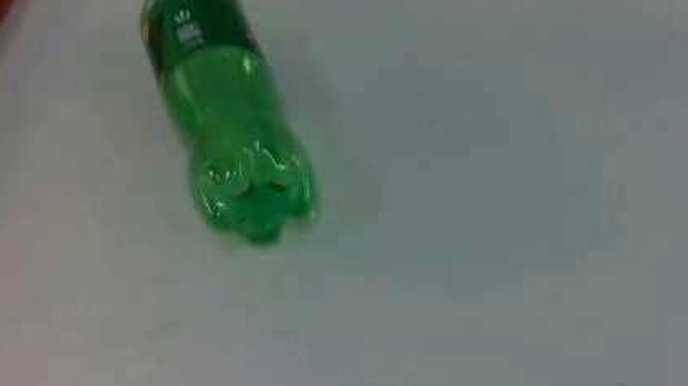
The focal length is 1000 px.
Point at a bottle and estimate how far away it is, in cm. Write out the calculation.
Position in the image: (251, 172)
Opposite edges: (169, 110), (267, 68)
Apparent size = √((267 − 169)² + (110 − 68)²) = 107 px
Physical size ≈ 5.7 cm
Depth = focal length × physical size / apparent size = 1000 × 5.7 / 107 = 53.3 cm
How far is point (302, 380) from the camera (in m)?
0.47
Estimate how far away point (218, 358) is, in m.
0.48
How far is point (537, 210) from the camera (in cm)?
53.8
